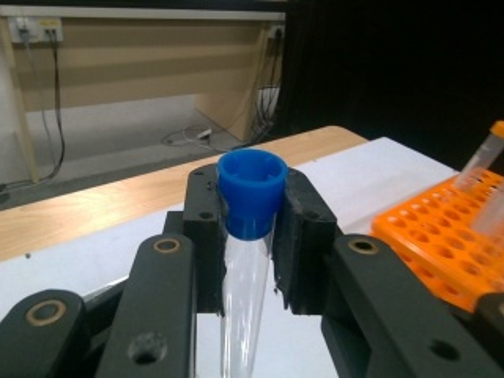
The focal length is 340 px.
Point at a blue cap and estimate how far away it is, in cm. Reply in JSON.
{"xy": [252, 192], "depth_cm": 8.9}
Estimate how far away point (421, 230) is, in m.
0.321
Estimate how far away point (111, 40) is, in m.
1.381
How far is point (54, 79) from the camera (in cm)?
134.2
